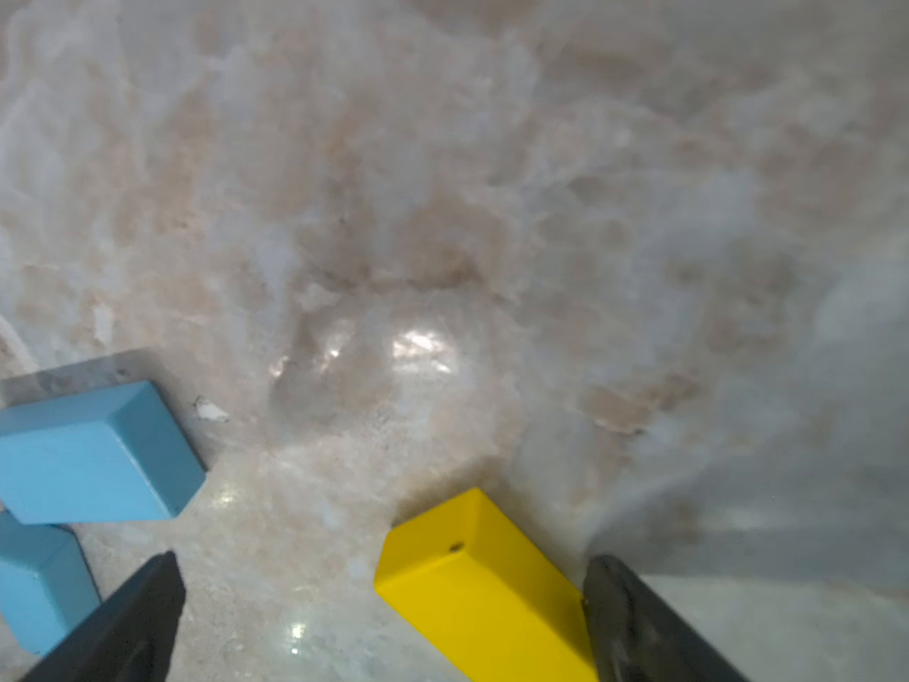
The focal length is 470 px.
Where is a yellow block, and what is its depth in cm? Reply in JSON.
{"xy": [464, 578], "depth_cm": 9.1}
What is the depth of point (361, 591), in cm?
12.9
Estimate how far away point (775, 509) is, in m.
0.09
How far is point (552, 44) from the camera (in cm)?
6.3
